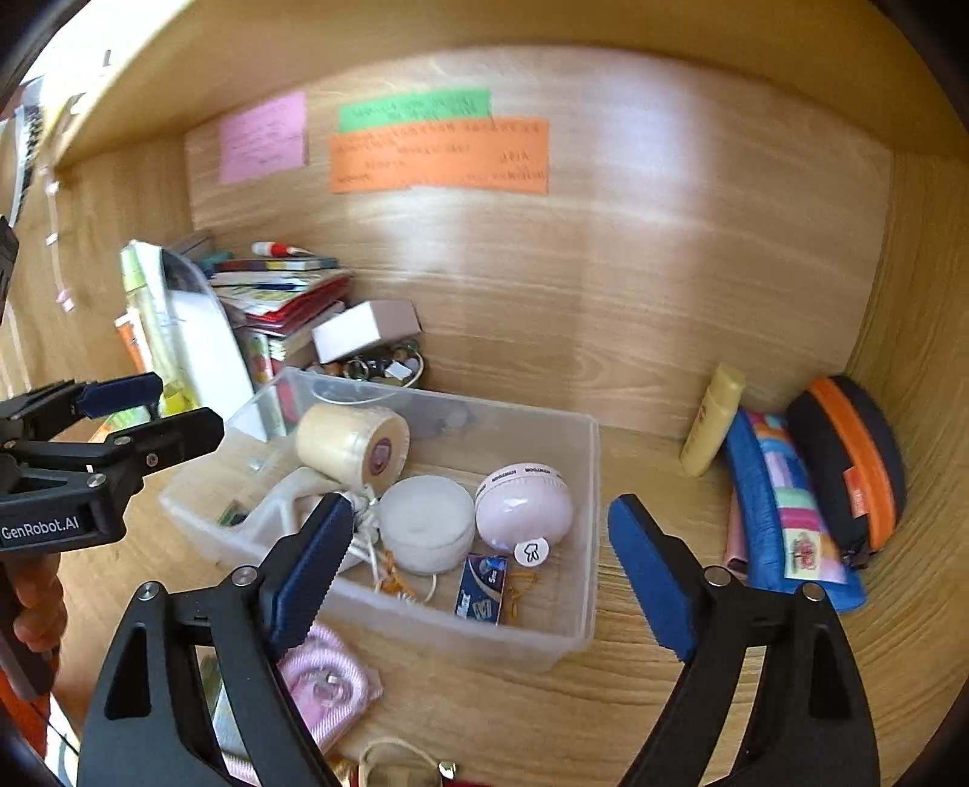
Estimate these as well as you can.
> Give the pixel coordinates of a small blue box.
(x=481, y=591)
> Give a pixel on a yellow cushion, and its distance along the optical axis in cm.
I don't see a yellow cushion.
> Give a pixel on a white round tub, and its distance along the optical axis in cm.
(x=424, y=527), 22.2 cm
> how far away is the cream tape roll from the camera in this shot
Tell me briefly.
Close to 23.5 cm.
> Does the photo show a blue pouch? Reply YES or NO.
YES
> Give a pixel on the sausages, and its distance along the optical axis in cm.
I'd need a view that shows the sausages, and this one doesn't.
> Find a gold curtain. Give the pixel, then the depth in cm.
This image doesn't seem to have a gold curtain in it.
